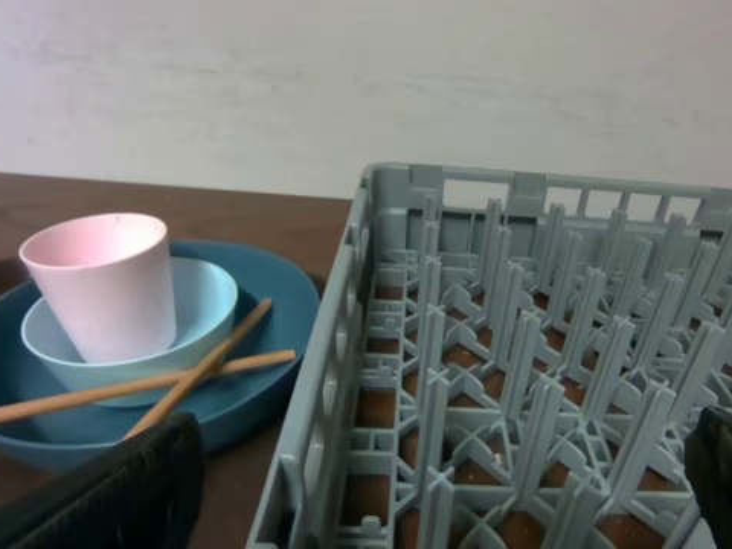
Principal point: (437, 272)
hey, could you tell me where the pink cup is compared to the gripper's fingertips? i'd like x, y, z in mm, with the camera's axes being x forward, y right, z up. (188, -181, 33)
